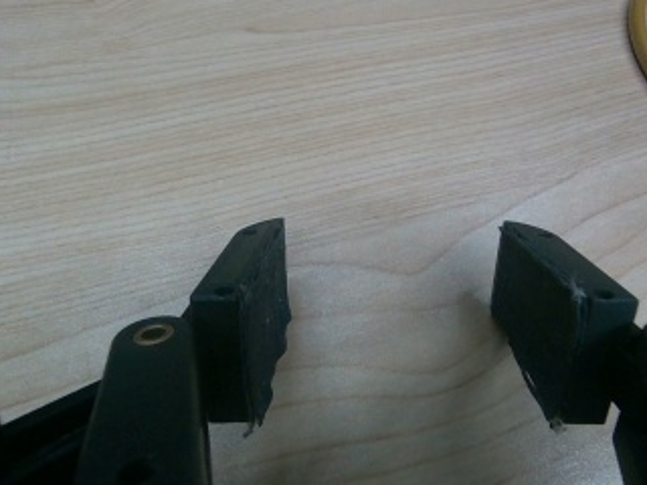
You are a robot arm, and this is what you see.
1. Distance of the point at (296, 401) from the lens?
about 125 mm
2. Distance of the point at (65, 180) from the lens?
about 160 mm
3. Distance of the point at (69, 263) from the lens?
about 145 mm
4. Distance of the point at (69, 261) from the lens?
about 146 mm
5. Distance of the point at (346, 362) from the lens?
about 129 mm
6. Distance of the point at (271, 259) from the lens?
about 94 mm
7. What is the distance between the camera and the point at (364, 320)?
about 135 mm
